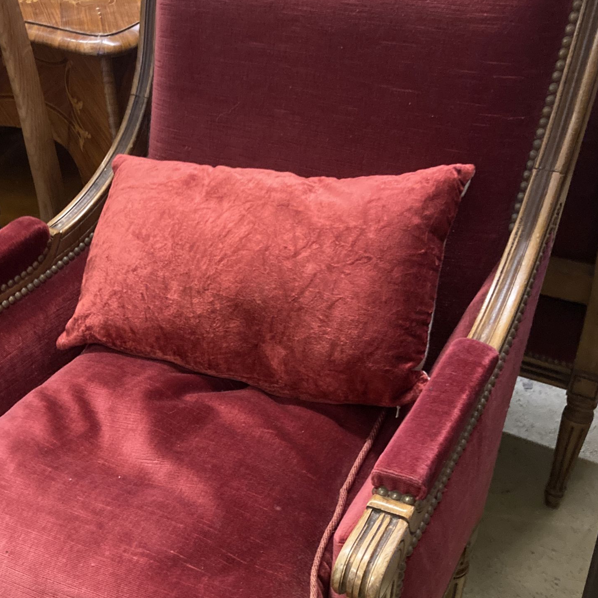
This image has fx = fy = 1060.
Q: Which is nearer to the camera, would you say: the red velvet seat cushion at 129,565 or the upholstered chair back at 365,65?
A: The nearer one is the red velvet seat cushion.
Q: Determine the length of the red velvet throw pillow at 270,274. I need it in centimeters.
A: I make the red velvet throw pillow at 270,274 about 42 cm.
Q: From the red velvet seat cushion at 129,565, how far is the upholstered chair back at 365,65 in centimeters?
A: I'd say 68 cm.
